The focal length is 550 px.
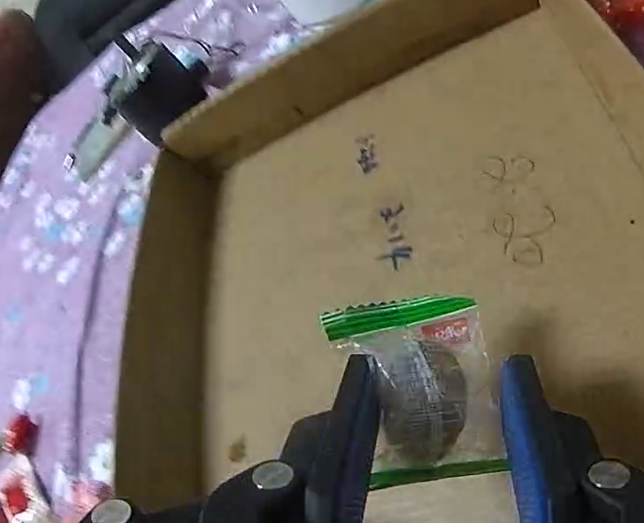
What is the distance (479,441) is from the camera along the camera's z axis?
4.65 inches

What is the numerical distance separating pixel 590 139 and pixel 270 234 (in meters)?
0.14

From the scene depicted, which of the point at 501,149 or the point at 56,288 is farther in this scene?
the point at 56,288

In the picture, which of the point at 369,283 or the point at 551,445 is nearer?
the point at 551,445

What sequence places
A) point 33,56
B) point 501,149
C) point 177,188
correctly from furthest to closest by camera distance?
point 33,56 > point 177,188 > point 501,149

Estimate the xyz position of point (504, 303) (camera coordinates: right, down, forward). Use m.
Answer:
(0.056, 0.013, 0.160)

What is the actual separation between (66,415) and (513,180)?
27.6 centimetres

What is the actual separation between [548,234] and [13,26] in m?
2.03

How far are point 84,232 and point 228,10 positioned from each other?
230 millimetres

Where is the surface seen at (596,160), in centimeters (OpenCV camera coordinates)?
(9.1, -3.4, 16.4)

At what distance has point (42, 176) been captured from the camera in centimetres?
56.8

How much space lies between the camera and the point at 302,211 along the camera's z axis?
23.8 centimetres

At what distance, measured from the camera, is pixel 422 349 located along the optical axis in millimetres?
131

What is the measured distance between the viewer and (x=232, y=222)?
10.53 inches

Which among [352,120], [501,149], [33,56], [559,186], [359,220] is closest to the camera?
[559,186]

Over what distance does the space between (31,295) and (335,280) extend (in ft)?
1.07

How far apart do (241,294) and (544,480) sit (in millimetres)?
178

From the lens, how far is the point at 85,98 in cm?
61.2

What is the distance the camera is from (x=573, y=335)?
0.468 feet

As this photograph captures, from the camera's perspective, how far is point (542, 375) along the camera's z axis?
14.3 centimetres

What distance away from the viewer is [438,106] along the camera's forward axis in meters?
0.22

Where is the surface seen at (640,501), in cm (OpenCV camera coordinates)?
(4.5, 3.7, 6.5)

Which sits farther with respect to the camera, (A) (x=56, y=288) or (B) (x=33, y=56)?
(B) (x=33, y=56)
